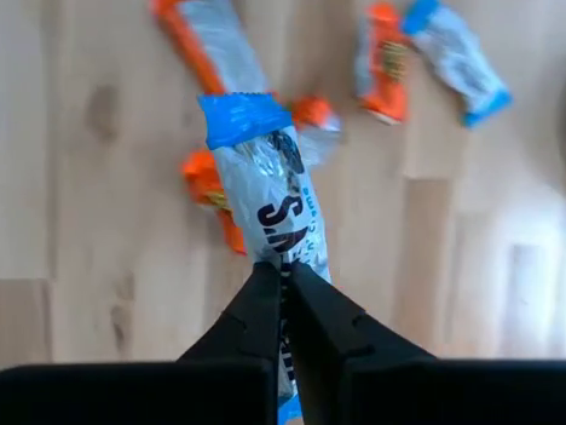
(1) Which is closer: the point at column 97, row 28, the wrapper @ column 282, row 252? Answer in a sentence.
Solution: Weighing the point at column 97, row 28 against the wrapper @ column 282, row 252 for camera distance, the nearer is the wrapper @ column 282, row 252.
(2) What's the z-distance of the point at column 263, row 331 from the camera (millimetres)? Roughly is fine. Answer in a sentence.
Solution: The point at column 263, row 331 is at a depth of 67 mm.
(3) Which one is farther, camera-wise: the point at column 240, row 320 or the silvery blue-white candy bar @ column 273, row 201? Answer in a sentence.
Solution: Between the point at column 240, row 320 and the silvery blue-white candy bar @ column 273, row 201, the more distant from the lens is the silvery blue-white candy bar @ column 273, row 201.
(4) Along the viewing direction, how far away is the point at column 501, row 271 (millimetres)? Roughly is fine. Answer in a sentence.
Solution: The camera sees the point at column 501, row 271 at a depth of 305 mm.
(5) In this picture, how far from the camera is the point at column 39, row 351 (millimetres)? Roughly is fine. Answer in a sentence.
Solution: The estimated depth of the point at column 39, row 351 from the camera is 223 mm.
